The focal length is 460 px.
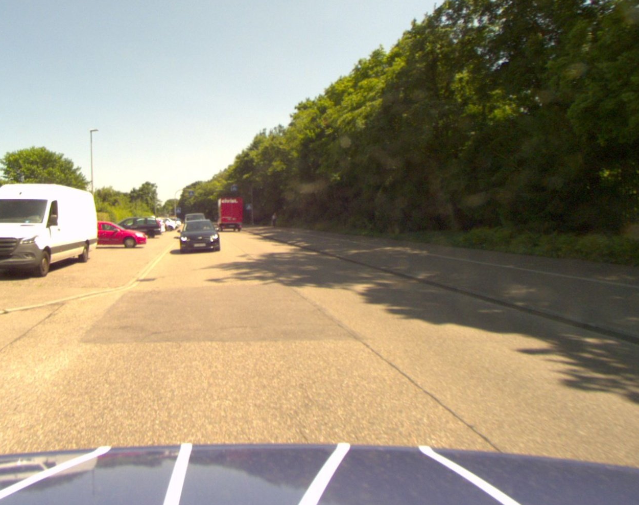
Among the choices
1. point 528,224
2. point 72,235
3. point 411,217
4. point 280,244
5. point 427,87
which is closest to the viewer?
point 72,235

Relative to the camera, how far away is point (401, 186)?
24.5 metres

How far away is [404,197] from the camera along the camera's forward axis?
24.7 meters

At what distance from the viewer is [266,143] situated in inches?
2351

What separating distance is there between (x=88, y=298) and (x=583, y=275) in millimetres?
8990

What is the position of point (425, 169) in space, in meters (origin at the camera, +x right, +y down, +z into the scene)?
(4.56, -3.97, 24.00)

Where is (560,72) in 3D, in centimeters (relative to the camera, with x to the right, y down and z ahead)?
(565, -453, 1337)

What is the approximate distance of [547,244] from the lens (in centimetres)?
1448

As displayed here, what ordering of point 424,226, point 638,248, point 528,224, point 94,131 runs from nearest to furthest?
point 638,248, point 528,224, point 424,226, point 94,131

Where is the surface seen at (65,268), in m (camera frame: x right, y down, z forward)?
(-8.25, 0.62, 13.66)

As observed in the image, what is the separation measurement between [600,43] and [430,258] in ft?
19.1

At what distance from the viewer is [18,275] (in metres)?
11.6

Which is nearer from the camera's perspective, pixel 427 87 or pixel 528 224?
pixel 528 224

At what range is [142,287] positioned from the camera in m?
11.0

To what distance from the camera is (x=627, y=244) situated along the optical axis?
496 inches

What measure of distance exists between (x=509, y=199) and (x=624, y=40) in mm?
7753

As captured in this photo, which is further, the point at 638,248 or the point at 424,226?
the point at 424,226

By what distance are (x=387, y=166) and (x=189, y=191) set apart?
48646 millimetres

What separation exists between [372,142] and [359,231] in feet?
14.4

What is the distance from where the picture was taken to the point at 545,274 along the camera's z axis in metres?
9.99

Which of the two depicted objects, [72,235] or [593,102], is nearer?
[593,102]

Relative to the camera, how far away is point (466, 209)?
2422cm

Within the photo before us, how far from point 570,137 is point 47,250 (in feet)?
44.9
